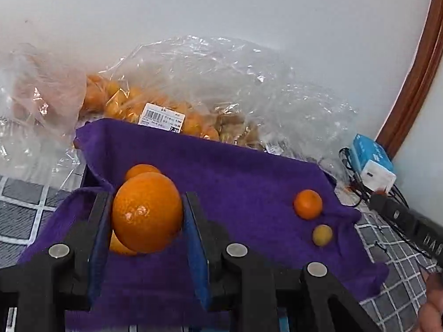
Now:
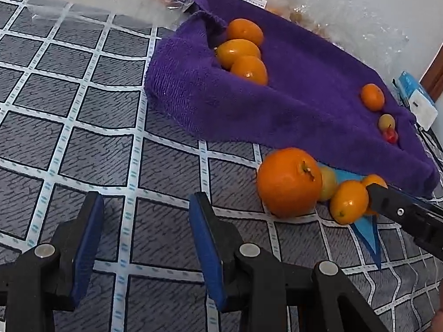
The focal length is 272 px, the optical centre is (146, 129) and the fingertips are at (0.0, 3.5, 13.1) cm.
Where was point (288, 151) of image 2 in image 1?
out of view
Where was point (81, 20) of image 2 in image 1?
out of view
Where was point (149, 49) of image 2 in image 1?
[33, 228]
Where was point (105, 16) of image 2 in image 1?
out of view
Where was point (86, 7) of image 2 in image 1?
out of view
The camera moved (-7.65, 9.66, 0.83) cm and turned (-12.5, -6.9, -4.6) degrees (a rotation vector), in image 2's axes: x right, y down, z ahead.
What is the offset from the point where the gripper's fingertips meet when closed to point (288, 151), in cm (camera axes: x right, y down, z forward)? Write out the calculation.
Match in image 1: out of view, so can't triangulate
Depth by eye ≈ 14.4 cm
Right of the camera ≈ 8.4 cm
Down from the camera ≈ 1.3 cm
From the fingertips = (right, down, depth) − fingertips = (8.4, 1.3, 14.4) − (0.0, 3.5, 13.1) = (8.4, -2.2, 1.3) cm
Between the fingers? no
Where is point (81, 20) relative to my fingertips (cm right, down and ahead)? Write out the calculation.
Match in image 1: out of view, so can't triangulate
Depth by eye ≈ 22.6 cm
Right of the camera ≈ -5.8 cm
Down from the camera ≈ -9.9 cm
From the fingertips = (right, down, depth) − fingertips = (-5.8, -9.9, 22.6) − (0.0, 3.5, 13.1) = (-5.8, -13.4, 9.5) cm
Between the fingers? no
